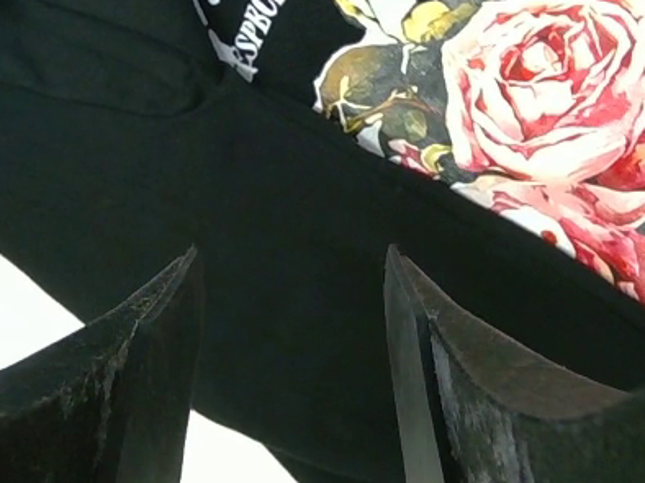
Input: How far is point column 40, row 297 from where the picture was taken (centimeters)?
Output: 26.7 centimeters
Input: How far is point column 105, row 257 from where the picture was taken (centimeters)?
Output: 23.5 centimeters
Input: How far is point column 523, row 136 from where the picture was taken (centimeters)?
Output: 17.8 centimeters
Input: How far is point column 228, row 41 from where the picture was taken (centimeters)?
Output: 20.8 centimeters
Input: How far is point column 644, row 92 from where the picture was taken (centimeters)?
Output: 16.3 centimeters
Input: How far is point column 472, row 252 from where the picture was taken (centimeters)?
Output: 18.7 centimeters
